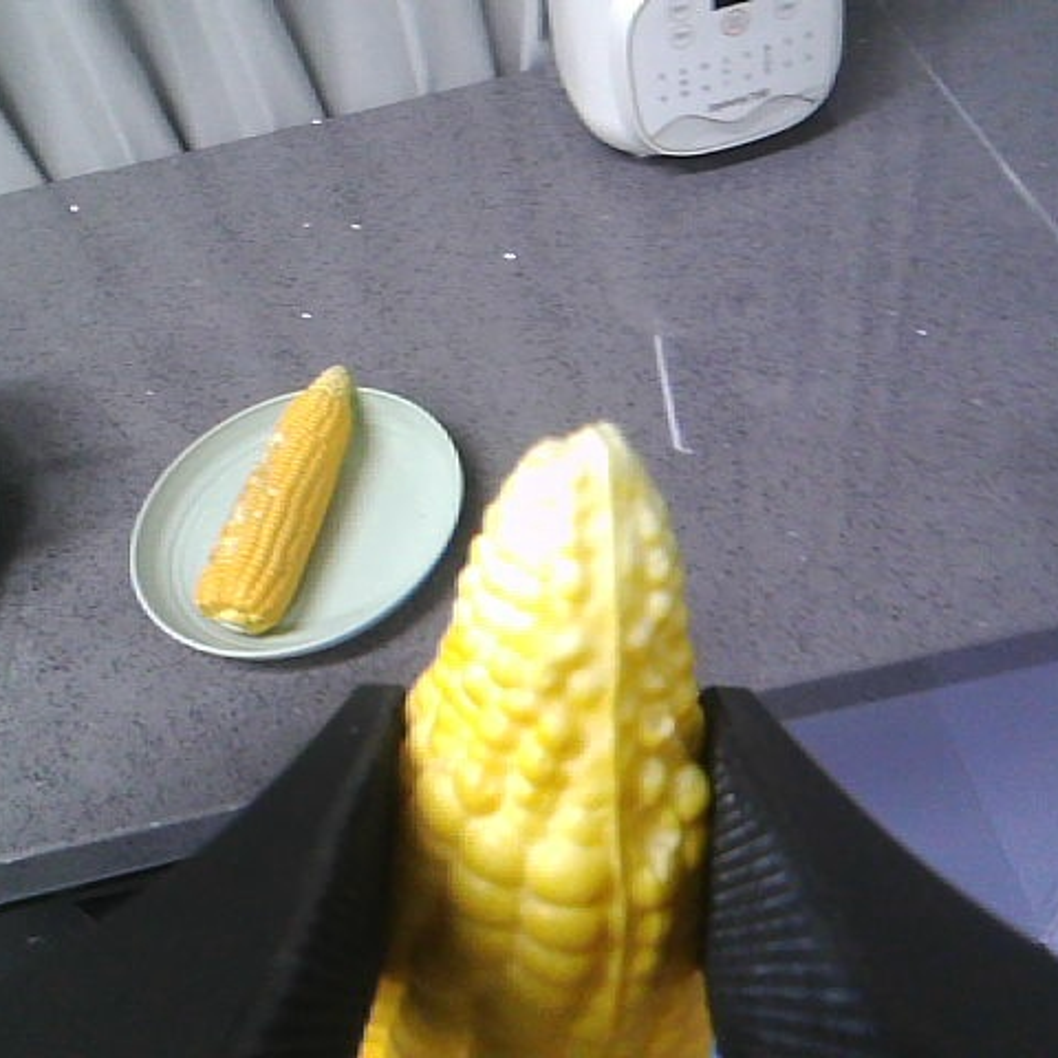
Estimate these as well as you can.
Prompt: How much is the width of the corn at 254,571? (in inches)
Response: From the image, the width of the corn at 254,571 is estimated at 1.8 inches.

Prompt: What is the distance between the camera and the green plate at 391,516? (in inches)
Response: The estimated depth of the green plate at 391,516 from the camera is 24.7 inches.

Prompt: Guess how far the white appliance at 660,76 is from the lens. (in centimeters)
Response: The white appliance at 660,76 is at a depth of 73.3 centimeters.

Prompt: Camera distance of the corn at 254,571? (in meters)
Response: The camera is separated from the corn at 254,571 by 0.572 meters.

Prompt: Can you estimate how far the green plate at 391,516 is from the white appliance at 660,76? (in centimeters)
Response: Measured in 3D, the distance from the white appliance at 660,76 to the green plate at 391,516 is 35.4 centimeters.

